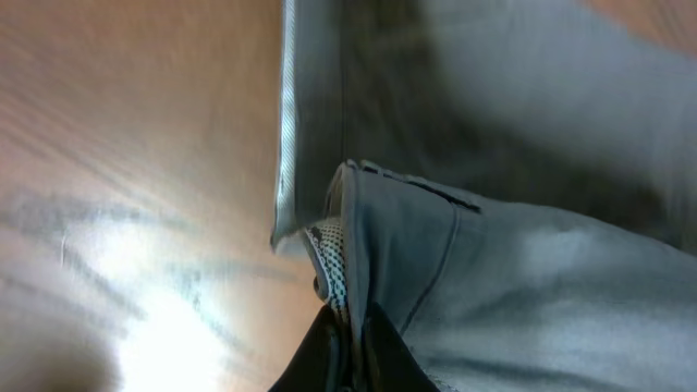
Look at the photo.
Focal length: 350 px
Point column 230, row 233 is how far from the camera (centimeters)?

25.0

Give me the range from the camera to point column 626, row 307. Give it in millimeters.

217

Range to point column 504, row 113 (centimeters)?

30.0

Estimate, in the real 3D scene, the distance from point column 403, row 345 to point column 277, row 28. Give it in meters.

0.230

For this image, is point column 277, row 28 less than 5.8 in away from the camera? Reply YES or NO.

NO

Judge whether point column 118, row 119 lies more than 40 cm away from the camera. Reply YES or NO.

NO

